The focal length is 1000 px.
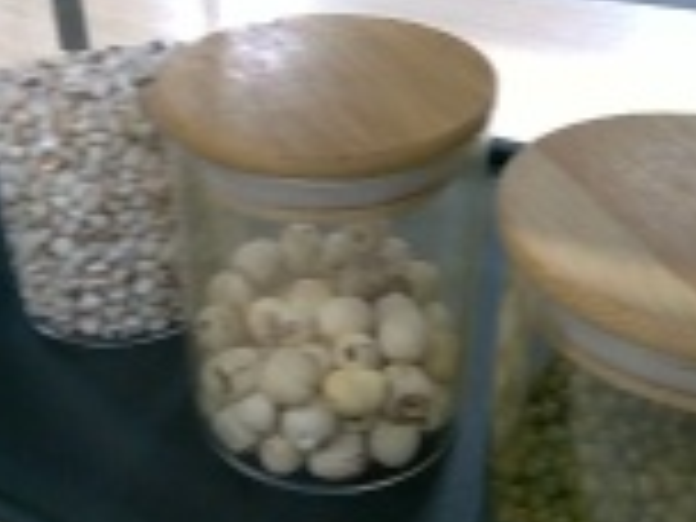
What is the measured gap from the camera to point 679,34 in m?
0.48

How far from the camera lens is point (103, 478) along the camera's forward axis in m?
0.25

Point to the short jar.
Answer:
(670,418)

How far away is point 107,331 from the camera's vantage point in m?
0.28

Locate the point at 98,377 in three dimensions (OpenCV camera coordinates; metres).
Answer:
(-0.070, 0.033, 0.276)

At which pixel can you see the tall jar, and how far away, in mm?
(84, 6), 228 mm

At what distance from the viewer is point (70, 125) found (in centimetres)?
24.3

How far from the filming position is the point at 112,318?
28.0 cm

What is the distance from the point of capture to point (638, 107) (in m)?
0.42

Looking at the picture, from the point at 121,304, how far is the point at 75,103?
0.06m

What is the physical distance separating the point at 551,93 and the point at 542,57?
0.04m

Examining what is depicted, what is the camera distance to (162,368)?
0.920 ft

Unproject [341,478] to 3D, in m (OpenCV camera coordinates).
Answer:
(-0.002, 0.051, 0.242)

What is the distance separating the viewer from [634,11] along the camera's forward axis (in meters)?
0.51

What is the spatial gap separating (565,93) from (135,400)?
0.811 ft
